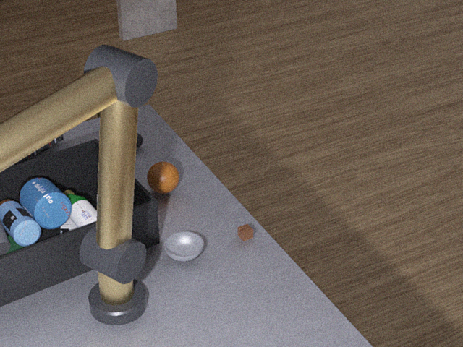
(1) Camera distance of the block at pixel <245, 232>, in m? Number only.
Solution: 1.96
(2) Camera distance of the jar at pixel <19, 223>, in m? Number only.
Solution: 1.86
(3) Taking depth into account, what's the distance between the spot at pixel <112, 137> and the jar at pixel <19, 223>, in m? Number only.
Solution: 0.41
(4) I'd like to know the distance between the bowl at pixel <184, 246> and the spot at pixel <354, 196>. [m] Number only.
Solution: 1.63
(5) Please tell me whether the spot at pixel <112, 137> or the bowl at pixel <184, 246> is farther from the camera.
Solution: bowl at pixel <184, 246>
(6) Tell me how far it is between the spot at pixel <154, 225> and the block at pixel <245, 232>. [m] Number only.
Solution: 0.20
